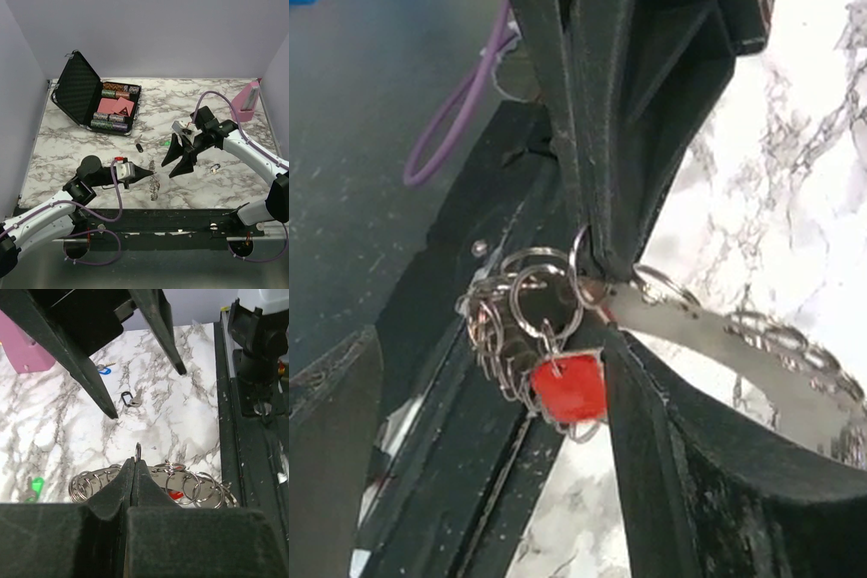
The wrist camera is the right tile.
1. What forward advance puts the fingertips level with the red key at (x=567, y=387), in meters? Format: JSON
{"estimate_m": 0.020}
2. How far do the fingertips need to slide left or right to match up with the red key at (x=567, y=387), in meters? Format: JSON Use signs: + is left.
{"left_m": -0.020}
